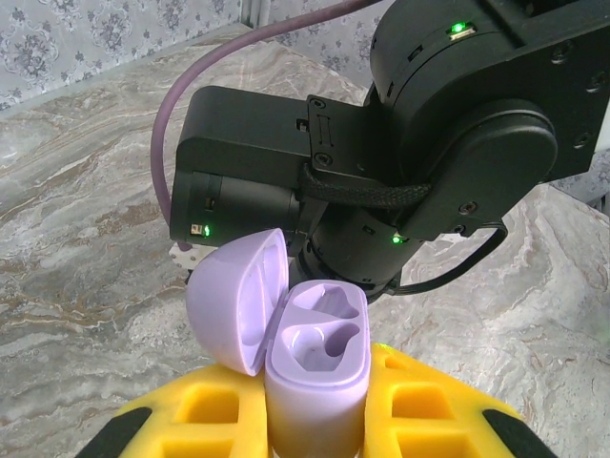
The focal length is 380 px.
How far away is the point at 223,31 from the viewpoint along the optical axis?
2.223ft

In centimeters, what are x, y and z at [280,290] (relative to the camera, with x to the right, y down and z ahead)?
(-0.7, 1.5, 9.3)

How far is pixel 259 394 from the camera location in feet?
0.219

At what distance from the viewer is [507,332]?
390mm

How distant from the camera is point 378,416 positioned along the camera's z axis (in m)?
0.060

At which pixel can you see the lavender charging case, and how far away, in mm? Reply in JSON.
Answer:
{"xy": [319, 358], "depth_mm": 76}

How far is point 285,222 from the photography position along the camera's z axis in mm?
162

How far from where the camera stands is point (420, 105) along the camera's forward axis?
114mm

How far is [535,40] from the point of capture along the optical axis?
10.2 centimetres

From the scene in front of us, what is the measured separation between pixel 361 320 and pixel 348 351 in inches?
0.43

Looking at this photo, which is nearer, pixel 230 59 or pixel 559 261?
pixel 559 261

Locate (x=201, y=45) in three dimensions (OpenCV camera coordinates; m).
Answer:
(-0.180, -0.306, 0.618)

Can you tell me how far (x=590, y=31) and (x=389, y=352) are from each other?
9.8cm

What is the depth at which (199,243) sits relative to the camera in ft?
0.551

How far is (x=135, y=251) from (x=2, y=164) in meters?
0.176

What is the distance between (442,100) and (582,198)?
692mm

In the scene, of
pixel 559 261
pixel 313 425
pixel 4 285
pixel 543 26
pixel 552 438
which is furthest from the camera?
pixel 559 261

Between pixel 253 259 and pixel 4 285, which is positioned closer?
pixel 253 259
